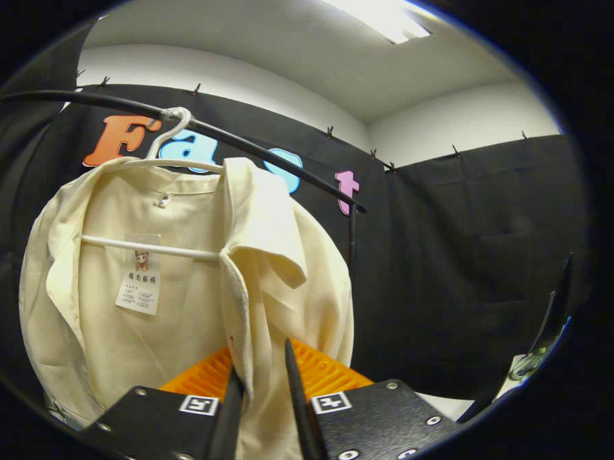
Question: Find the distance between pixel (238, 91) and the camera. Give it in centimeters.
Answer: Estimated at 156.5 cm.

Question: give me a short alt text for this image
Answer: Gripper holding the edge of a hanging cream shirt

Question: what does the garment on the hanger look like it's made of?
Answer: woven fabric, maybe cotton

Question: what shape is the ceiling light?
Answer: rectangular

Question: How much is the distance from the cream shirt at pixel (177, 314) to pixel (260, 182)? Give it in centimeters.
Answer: It's about 16.5 cm.

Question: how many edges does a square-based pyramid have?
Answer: 8 edges

